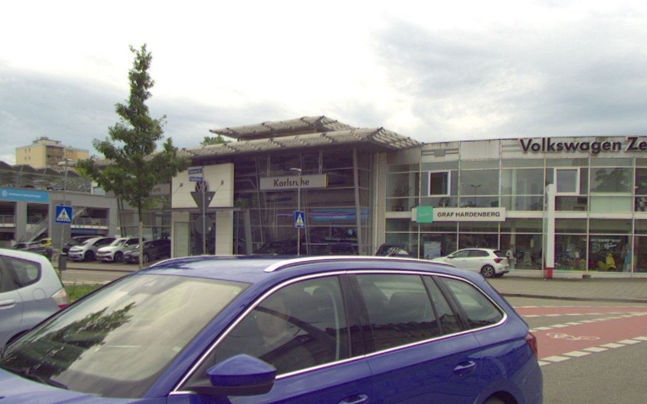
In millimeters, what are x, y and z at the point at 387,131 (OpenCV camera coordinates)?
(3256, -3511, 32817)

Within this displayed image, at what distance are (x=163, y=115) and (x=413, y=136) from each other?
20.9 metres

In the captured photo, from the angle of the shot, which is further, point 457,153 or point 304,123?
point 304,123

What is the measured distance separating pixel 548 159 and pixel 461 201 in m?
4.94

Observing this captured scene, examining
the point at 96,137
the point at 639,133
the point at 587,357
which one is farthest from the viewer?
the point at 639,133

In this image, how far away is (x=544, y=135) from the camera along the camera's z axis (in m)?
34.5

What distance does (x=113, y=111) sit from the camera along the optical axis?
53.3ft

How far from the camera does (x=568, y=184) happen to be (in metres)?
38.4

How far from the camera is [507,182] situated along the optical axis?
1397 inches

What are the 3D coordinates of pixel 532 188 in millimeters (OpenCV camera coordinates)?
(12151, -720, 37773)

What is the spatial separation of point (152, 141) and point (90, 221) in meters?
65.6

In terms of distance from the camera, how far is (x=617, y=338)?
37.0ft

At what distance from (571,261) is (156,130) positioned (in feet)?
87.4

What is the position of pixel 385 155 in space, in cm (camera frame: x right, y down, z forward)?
(363, -266, 3770)

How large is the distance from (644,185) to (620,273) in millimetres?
4784

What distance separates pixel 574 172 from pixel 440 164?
7.90 metres

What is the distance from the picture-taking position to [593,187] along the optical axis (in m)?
37.5

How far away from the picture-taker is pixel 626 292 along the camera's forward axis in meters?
24.8

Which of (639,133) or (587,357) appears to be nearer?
(587,357)

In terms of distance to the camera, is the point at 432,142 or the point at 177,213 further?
the point at 177,213

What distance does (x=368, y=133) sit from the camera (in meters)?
32.7

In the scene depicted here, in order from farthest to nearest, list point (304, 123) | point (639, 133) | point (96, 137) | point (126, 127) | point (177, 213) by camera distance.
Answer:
point (304, 123) → point (177, 213) → point (639, 133) → point (96, 137) → point (126, 127)

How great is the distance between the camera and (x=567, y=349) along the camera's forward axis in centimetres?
987
